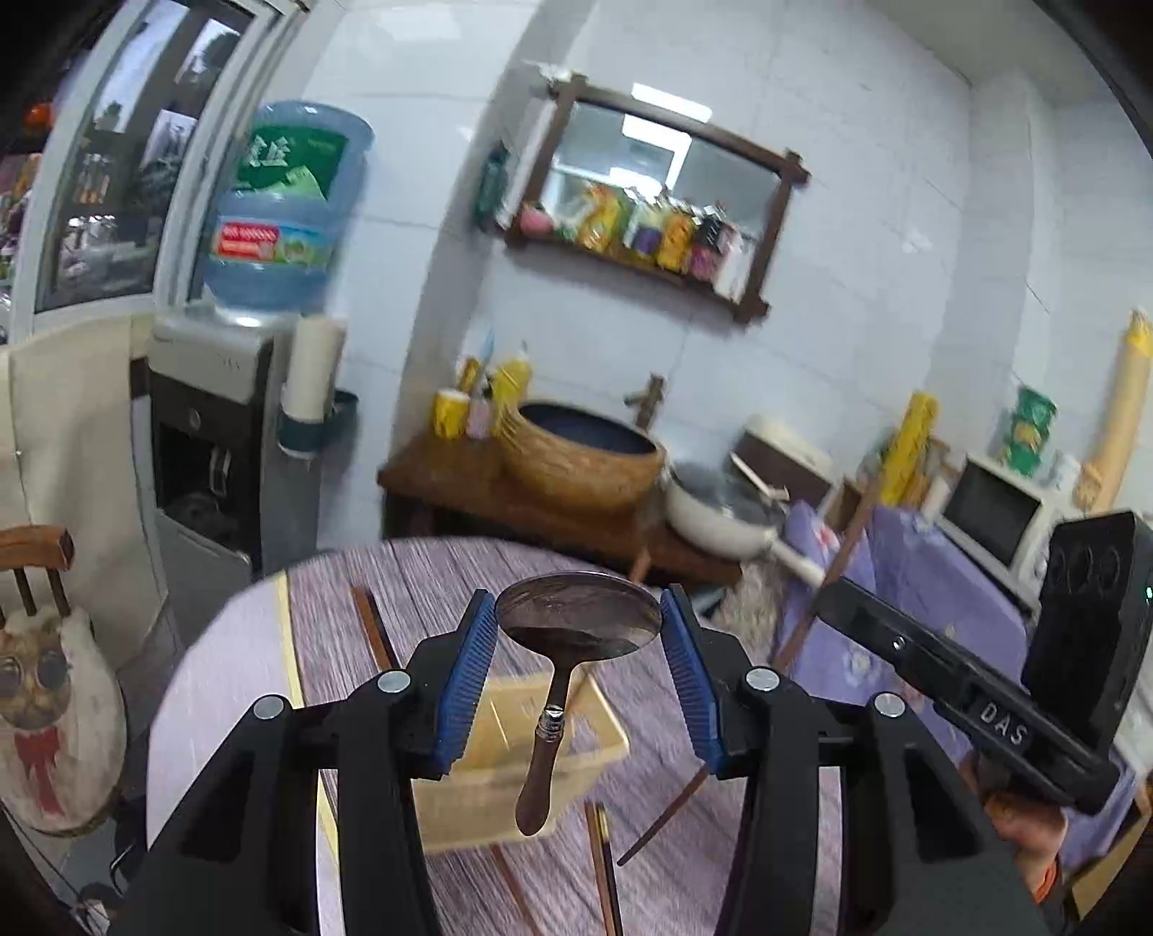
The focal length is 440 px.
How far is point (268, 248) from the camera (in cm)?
50.9
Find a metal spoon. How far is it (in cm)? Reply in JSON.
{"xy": [574, 618], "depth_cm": 11.2}
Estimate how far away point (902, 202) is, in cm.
93.9
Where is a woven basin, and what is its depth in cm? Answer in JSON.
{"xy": [582, 459], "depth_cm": 83.8}
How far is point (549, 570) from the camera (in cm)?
68.6
